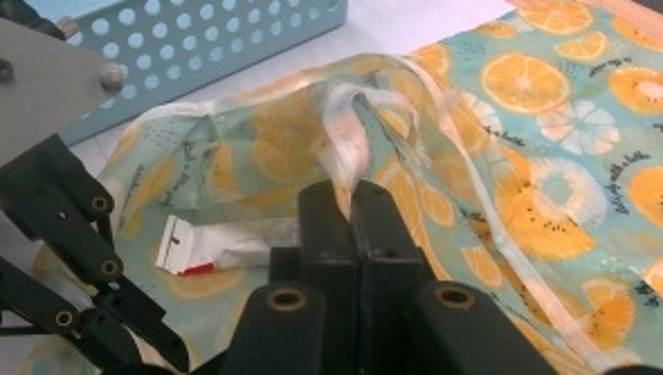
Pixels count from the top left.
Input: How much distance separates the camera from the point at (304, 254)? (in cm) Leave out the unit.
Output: 8.2
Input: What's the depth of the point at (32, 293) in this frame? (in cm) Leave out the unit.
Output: 14.6
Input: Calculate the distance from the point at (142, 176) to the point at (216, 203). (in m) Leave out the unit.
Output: 0.036
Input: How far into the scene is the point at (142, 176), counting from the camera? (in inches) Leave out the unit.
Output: 8.6
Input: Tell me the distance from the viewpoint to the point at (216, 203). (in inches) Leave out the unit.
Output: 9.1
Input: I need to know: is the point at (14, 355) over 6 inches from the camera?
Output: Yep.
